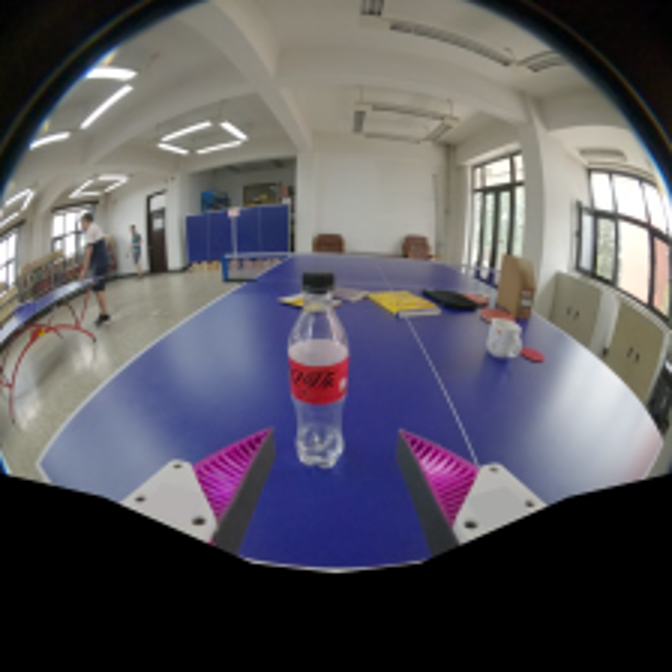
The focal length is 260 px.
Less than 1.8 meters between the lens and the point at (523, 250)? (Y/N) N.
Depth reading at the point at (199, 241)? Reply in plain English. Maybe 6.22 meters.
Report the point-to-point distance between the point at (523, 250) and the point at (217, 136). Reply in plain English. The distance is about 6.86 meters.
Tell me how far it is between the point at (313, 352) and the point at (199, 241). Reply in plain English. 7.52 meters or so.
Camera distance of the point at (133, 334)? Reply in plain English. 2.91 meters from the camera.
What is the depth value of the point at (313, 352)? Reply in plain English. Maybe 0.25 meters.
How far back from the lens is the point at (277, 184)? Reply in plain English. I'd say 7.66 meters.
